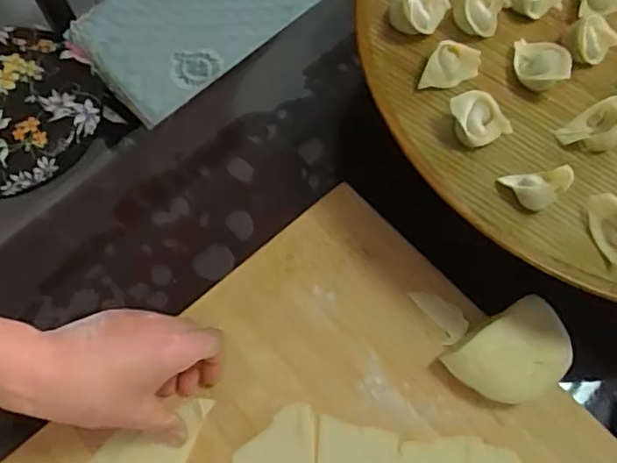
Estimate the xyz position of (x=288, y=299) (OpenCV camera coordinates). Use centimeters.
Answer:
(-1.6, 5.5, 49.2)

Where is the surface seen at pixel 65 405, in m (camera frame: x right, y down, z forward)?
(-0.141, 0.101, 0.353)

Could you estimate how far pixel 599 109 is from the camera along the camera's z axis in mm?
424

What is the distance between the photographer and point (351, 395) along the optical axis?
46.3 cm

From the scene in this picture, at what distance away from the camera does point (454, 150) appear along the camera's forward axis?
1.416ft

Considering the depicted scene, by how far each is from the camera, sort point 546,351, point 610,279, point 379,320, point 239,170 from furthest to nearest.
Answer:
point 239,170 > point 379,320 > point 546,351 > point 610,279

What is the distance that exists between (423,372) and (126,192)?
30.0 cm

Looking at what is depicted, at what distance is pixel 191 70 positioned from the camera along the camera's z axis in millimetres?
996

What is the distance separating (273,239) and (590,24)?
28.8 cm

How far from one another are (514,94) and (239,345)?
282mm

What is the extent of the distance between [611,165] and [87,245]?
0.418 meters

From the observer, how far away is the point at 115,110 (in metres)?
1.015

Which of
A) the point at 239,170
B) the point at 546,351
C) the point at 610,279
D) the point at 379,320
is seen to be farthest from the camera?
the point at 239,170

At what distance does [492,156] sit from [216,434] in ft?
0.928

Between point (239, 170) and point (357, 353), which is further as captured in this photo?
point (239, 170)

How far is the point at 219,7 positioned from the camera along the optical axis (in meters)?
1.049

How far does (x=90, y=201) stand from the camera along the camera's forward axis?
1.782 feet

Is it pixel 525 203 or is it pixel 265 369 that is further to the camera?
pixel 265 369

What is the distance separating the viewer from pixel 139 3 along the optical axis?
3.464 ft

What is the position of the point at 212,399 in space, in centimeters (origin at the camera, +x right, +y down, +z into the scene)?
(-7.2, 12.6, 45.9)

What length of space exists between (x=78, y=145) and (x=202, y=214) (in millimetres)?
451

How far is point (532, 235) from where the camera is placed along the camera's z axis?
0.405 metres
